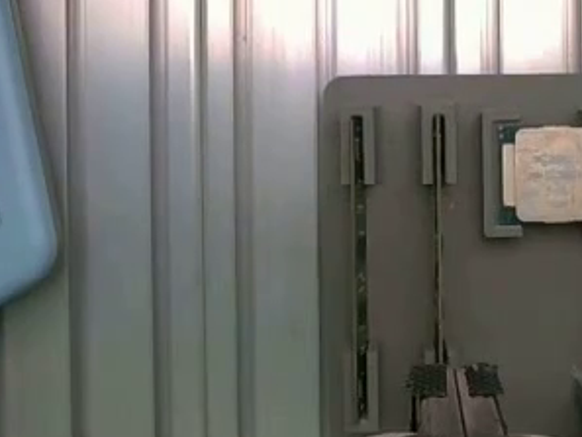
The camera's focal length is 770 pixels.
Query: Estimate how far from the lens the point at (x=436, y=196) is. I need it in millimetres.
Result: 339 mm
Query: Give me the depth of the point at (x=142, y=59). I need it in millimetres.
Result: 379 mm
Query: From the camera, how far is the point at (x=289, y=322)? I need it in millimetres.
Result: 382 mm
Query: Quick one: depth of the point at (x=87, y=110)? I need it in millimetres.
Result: 385 mm
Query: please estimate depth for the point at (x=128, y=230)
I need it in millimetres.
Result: 387 mm
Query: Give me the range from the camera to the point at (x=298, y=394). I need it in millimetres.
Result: 385 mm
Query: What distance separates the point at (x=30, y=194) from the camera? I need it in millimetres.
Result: 356 mm
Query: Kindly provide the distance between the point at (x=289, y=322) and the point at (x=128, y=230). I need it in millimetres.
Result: 88 mm
